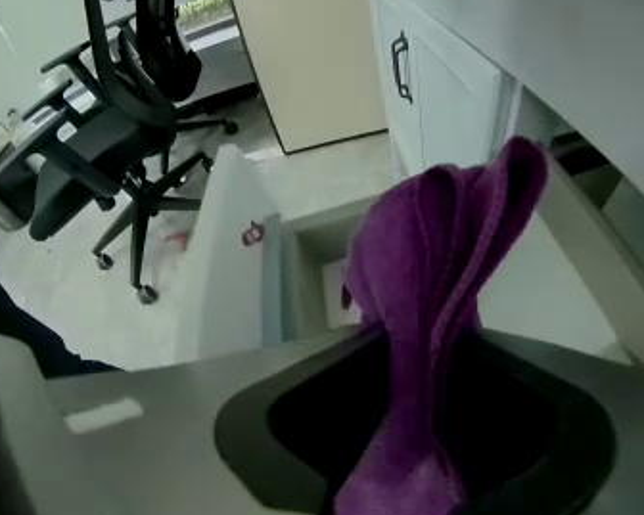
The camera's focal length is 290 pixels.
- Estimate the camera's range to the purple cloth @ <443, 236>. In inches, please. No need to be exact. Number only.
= 4
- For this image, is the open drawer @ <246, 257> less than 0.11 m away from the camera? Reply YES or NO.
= NO.
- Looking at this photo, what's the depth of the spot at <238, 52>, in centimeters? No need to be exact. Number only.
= 145
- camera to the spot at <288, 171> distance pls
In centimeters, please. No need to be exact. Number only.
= 122
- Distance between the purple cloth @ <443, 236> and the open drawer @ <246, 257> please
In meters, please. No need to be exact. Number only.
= 0.14
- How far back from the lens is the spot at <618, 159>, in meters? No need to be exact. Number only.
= 0.08
